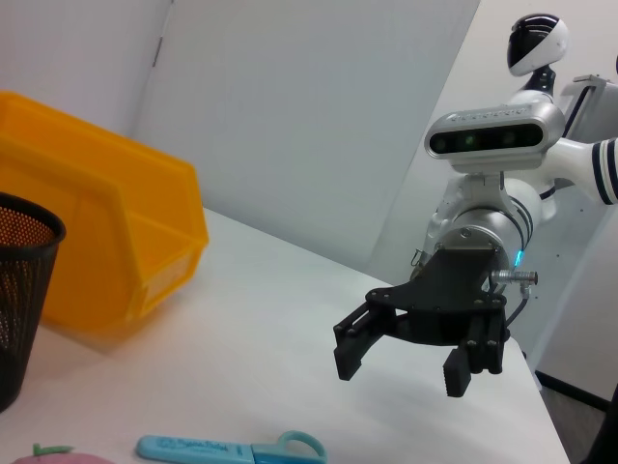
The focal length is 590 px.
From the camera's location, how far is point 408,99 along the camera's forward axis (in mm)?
803

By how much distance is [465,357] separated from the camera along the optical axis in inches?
13.34

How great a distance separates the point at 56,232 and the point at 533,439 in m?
0.44

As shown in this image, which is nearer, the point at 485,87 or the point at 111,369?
the point at 111,369

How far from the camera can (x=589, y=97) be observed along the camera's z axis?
1.90 metres

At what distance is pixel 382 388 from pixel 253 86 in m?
0.49

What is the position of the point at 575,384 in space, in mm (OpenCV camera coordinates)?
(1217, 667, 2644)

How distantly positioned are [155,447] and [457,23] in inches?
25.89

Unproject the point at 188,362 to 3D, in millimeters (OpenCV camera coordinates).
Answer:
(-85, 97, 443)

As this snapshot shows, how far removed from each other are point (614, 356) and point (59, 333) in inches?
106.15

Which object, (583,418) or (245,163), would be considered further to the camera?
(583,418)

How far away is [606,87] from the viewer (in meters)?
1.88

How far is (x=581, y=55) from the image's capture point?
2427 mm

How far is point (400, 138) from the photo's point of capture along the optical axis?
2.676ft

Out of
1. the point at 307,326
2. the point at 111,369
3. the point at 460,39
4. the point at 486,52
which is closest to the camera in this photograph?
the point at 111,369

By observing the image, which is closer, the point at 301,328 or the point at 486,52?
the point at 301,328

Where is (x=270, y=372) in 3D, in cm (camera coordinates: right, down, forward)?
(-2.5, 11.1, 47.2)

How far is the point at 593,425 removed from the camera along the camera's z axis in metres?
2.51

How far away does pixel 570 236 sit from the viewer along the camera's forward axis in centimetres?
194.8

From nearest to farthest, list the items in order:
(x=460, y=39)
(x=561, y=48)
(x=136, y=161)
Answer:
1. (x=136, y=161)
2. (x=460, y=39)
3. (x=561, y=48)

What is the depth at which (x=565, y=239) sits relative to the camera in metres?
1.95

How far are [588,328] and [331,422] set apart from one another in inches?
97.68

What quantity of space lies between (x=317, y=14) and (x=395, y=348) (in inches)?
18.33
